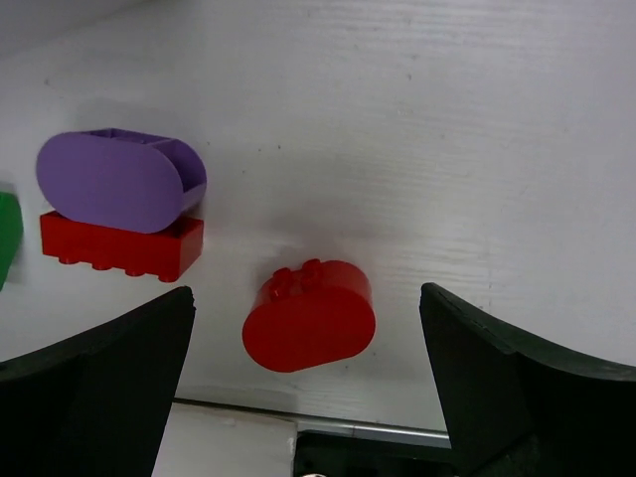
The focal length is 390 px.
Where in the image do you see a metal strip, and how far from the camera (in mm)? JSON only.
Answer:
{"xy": [328, 428], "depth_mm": 247}

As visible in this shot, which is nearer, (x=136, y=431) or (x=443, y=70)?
(x=136, y=431)

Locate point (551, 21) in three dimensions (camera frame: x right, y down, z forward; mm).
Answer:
(96, -91, 161)

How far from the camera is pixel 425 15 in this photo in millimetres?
163

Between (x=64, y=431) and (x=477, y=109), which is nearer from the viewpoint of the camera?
(x=64, y=431)

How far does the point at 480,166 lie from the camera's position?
0.182 metres

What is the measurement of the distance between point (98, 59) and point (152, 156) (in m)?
0.060

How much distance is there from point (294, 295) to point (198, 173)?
74 mm

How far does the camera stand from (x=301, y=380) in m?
0.229

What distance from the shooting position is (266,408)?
0.238 metres

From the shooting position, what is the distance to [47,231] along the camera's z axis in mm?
173

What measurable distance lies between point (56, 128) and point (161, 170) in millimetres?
72

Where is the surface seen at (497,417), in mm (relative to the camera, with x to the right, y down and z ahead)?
(38, 38, 84)

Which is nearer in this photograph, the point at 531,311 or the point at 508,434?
the point at 508,434

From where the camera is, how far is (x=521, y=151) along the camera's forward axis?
7.04 inches

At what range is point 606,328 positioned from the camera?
0.207m

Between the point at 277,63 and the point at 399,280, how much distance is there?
12.0 centimetres

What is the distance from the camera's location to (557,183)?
0.183 m
